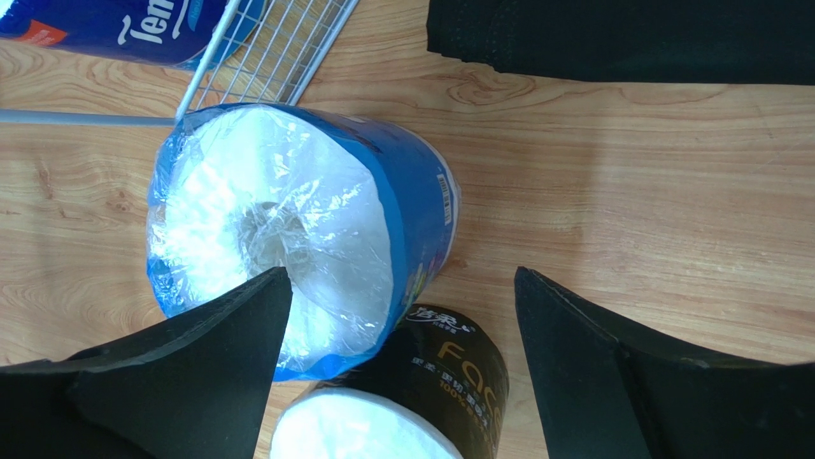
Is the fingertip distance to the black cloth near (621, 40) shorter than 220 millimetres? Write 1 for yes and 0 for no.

1

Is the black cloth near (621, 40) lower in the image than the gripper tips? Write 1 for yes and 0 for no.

0

